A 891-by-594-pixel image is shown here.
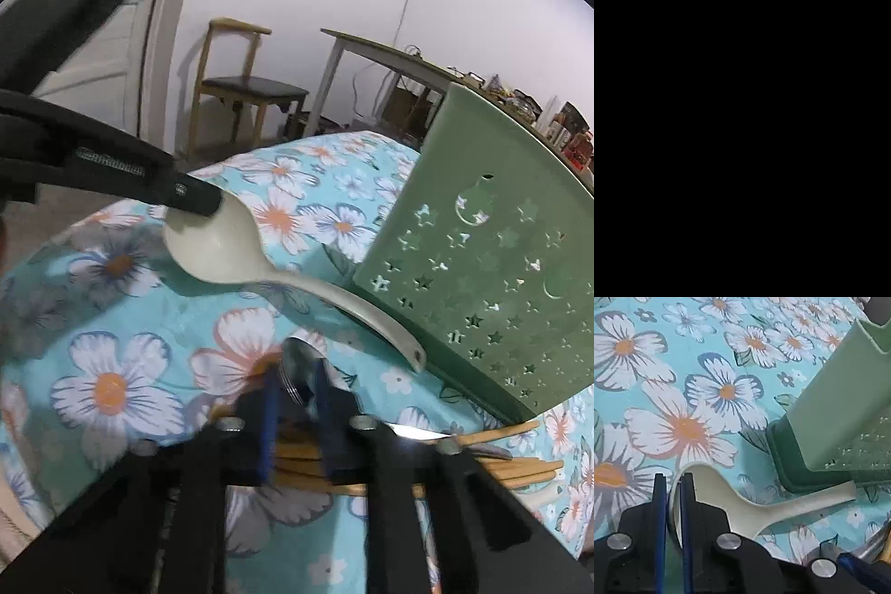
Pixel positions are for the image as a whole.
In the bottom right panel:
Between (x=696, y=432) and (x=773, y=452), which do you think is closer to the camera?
(x=696, y=432)

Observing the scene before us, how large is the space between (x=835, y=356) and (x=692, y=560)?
0.15 metres

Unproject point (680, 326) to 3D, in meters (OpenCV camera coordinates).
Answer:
(-0.049, -0.099, 0.238)

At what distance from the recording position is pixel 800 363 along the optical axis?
0.31m

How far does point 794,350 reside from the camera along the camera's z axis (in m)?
0.32

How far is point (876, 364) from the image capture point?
148mm

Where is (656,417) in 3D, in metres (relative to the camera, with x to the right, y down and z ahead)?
(-0.050, -0.016, 0.172)

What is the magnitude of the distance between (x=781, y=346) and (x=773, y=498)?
17.9 cm

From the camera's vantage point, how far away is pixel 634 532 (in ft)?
0.27

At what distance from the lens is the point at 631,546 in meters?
0.07

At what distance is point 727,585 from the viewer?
0.232 feet

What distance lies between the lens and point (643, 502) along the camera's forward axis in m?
0.14

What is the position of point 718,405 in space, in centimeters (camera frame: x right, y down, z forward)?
(-1.6, -2.7, 20.9)

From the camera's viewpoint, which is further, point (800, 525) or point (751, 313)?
point (751, 313)

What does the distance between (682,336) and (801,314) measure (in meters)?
0.23

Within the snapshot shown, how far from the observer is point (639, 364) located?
18.4 centimetres

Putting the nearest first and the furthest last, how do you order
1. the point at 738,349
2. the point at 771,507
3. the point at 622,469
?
the point at 622,469 < the point at 771,507 < the point at 738,349

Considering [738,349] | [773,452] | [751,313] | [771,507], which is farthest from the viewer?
[751,313]

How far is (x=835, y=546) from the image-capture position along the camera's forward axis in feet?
0.63

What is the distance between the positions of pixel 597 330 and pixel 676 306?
0.314 feet

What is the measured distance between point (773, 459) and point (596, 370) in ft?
0.43

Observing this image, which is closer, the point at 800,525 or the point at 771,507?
the point at 771,507
